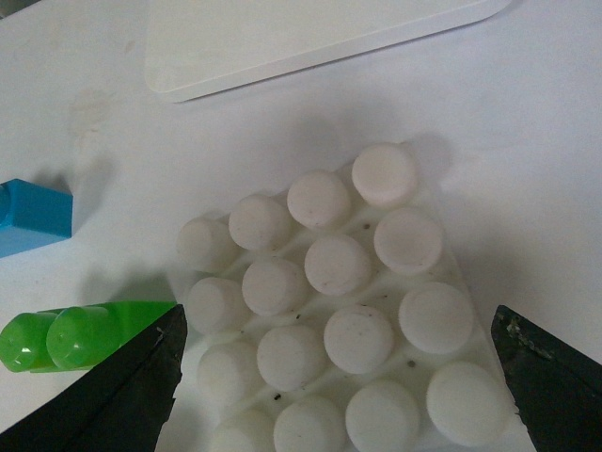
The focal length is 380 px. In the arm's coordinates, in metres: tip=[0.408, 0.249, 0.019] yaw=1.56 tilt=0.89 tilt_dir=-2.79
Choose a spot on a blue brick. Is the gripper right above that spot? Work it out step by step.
Blue brick: pixel (36, 214)
Where the gripper would land: (365, 322)
Error right in the picture ≈ -0.195 m
Error up in the picture ≈ 0.063 m
Picture right, in the arm's axes = (cos(yaw), sin(yaw)) = (cos(1.56), sin(1.56)) = (0.011, 1.000)
Picture up, in the arm's axes = (-sin(yaw), cos(yaw)) = (-1.000, 0.011)
Move = error right · picture right + error up · picture up = -0.195 · (0.011, 1.000) + 0.063 · (-1.000, 0.011) = (-0.065, -0.194) m
Goal = tip + move = (0.408, 0.249) + (-0.065, -0.194) = (0.343, 0.055) m
Length of the move = √((-0.065)² + (-0.194)²) = 0.205 m
Lined up (within 0.02 m)? 0.205 ≥ 0.02, so no
